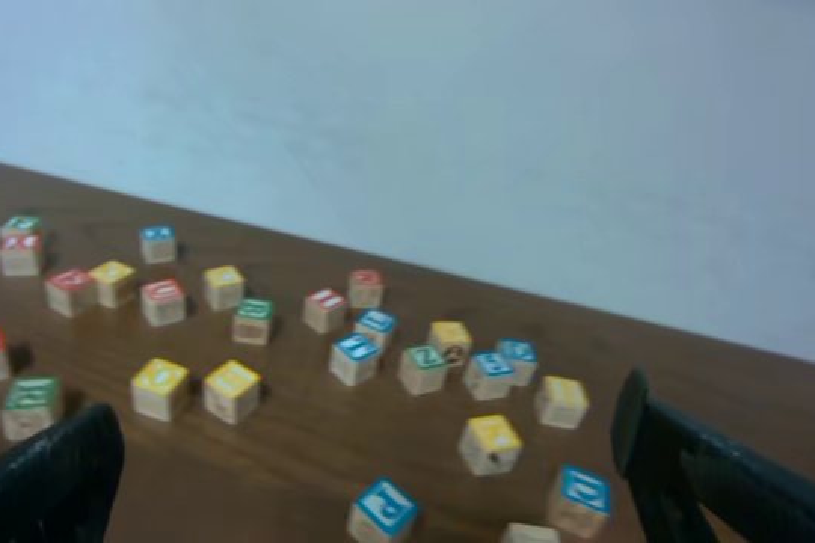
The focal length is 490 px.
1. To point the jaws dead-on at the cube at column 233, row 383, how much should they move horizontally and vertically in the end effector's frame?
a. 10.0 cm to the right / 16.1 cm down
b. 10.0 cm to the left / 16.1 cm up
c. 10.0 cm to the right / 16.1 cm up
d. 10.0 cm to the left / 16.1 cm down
d
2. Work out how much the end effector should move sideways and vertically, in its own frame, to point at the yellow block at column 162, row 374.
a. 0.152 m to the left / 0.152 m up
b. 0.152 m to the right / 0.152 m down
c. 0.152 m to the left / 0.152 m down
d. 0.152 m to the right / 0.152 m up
c
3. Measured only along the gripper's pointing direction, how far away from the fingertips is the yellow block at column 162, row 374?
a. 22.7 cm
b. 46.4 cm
a
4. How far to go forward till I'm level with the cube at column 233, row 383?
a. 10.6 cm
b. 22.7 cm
b
